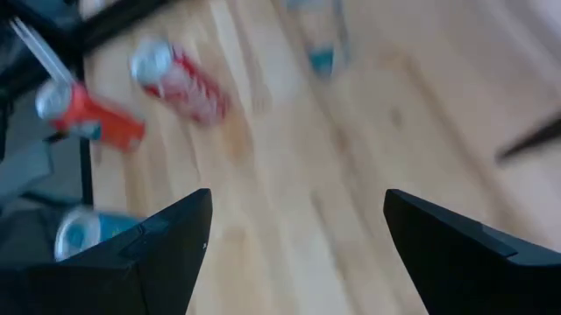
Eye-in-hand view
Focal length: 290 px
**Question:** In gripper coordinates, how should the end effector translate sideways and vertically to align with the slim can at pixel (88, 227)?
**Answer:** left 18.3 cm; down 9.5 cm

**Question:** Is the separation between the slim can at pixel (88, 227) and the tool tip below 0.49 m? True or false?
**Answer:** true

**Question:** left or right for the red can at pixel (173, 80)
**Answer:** left

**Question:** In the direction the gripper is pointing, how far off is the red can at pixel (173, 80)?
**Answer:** about 21.5 cm

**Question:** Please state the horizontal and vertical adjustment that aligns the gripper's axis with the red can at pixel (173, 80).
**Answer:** left 12.3 cm; up 2.4 cm

